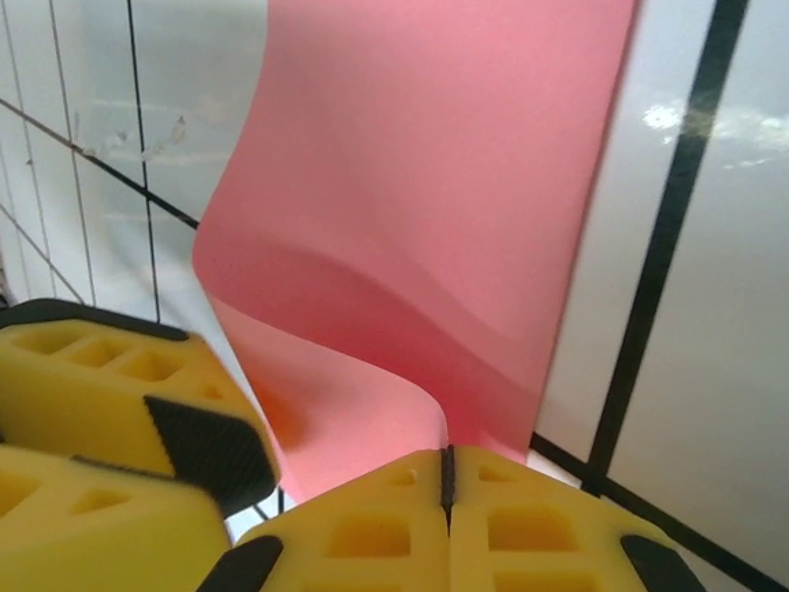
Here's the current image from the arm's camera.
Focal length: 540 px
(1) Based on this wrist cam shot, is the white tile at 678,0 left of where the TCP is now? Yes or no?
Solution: No.
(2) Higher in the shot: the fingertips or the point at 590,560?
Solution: The fingertips.
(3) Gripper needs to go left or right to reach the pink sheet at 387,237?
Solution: Left.
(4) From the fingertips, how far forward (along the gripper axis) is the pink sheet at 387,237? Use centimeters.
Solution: About 3.8 centimeters.
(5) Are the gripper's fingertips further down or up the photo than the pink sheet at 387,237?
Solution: Down.
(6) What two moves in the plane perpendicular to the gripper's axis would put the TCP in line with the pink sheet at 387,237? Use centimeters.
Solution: Left: 1.3 centimeters, up: 3.0 centimeters.
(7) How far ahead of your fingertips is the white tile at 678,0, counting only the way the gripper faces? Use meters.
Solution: About 0.009 meters.
